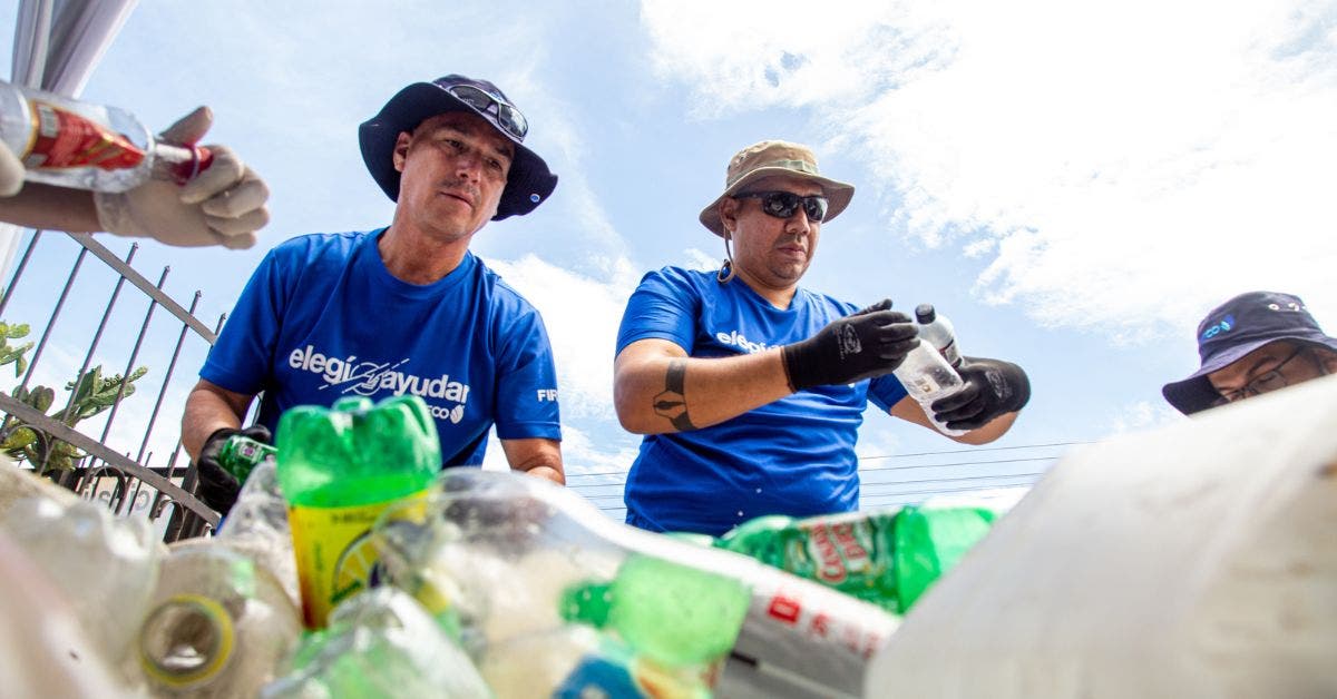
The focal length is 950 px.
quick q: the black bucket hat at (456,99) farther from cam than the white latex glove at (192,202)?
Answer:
Yes
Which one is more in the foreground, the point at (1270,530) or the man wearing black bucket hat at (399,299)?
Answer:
point at (1270,530)
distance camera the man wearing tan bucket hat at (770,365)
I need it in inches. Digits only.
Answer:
61.4
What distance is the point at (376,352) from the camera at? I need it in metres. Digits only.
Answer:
1.604
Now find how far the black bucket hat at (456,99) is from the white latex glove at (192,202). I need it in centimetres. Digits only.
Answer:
76.0
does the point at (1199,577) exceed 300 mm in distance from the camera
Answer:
Yes
